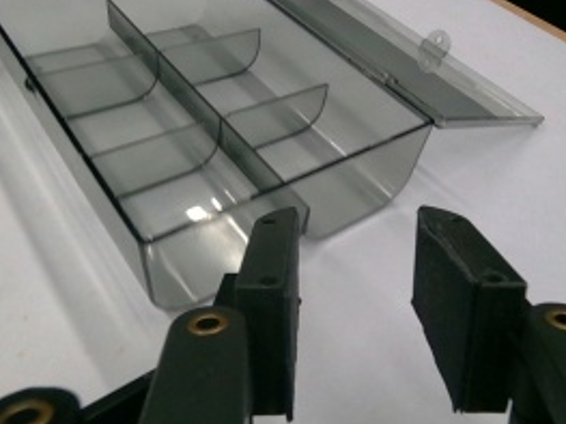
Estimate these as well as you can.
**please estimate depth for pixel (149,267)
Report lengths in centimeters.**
13.5 centimeters, roughly.

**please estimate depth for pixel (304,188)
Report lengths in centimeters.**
15.6 centimeters, roughly.

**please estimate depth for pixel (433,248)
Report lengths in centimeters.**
8.7 centimeters, roughly.

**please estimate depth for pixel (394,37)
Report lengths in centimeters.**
32.4 centimeters, roughly.

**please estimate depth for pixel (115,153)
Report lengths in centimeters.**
17.9 centimeters, roughly.

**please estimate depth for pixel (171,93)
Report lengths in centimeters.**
23.4 centimeters, roughly.

